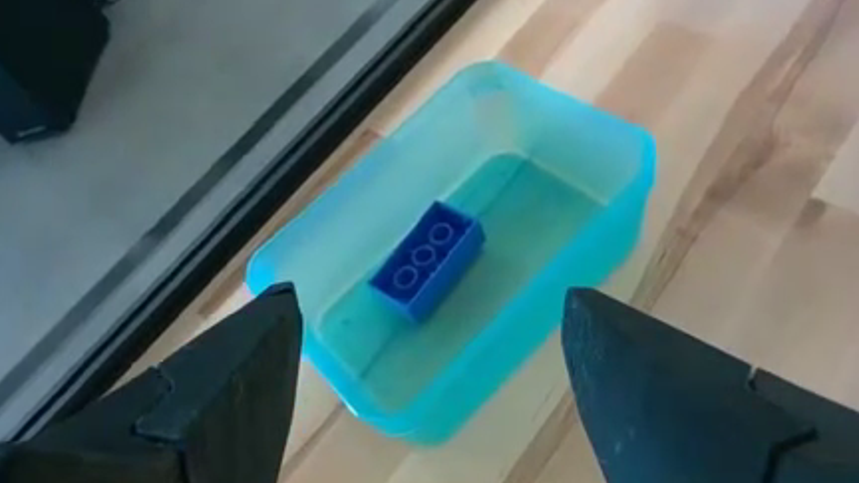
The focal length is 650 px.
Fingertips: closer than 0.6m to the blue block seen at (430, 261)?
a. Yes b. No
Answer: a
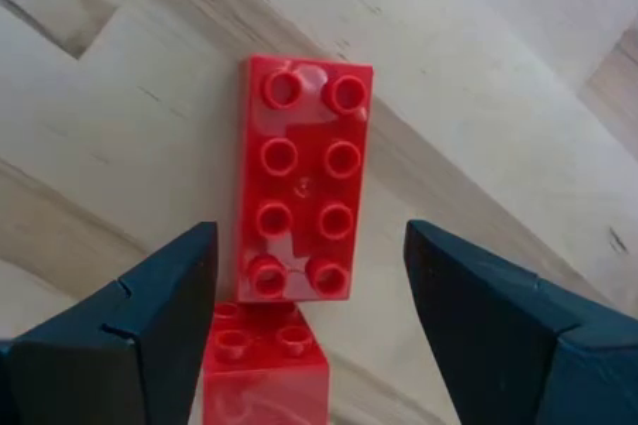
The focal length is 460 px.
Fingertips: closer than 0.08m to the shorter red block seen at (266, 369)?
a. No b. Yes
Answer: b
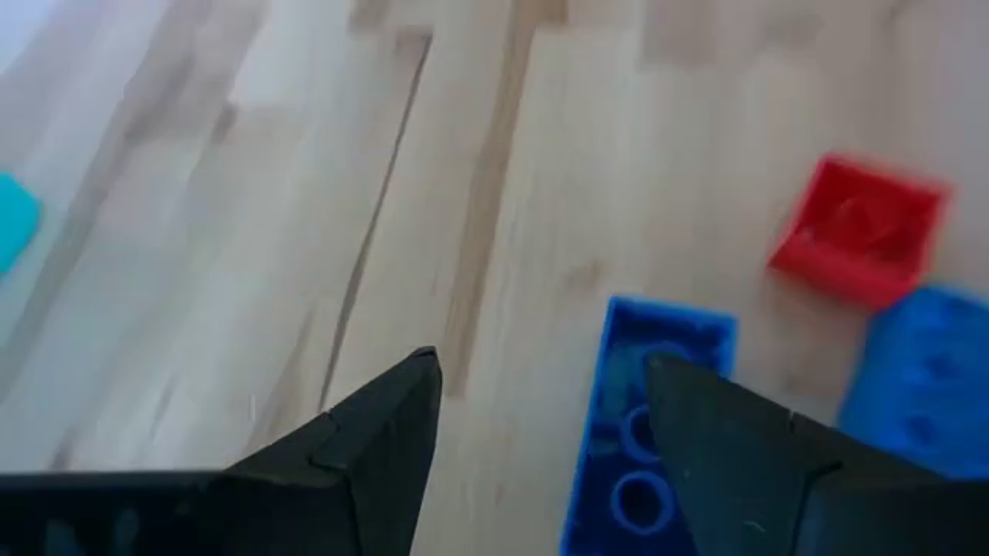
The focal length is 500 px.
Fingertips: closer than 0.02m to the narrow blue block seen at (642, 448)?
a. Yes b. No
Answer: b
